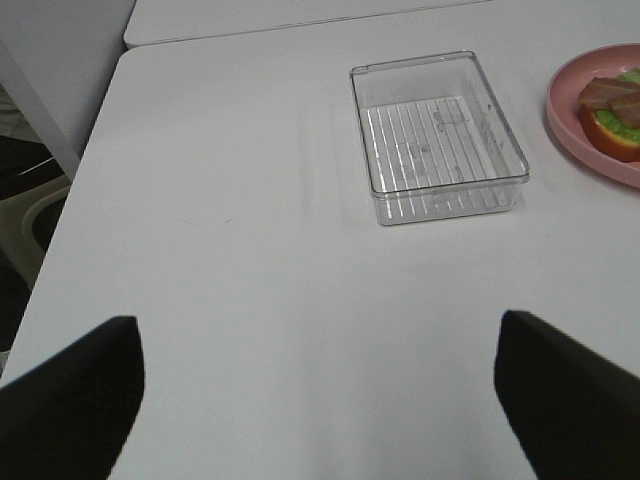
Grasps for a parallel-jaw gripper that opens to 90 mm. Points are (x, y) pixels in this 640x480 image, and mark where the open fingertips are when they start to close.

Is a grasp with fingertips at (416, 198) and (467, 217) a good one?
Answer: No

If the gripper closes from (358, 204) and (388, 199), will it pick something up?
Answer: No

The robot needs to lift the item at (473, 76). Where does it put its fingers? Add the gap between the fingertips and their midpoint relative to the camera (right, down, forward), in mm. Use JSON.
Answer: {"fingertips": [[349, 153], [377, 149]], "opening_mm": 28, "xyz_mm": [46, -67, 497]}

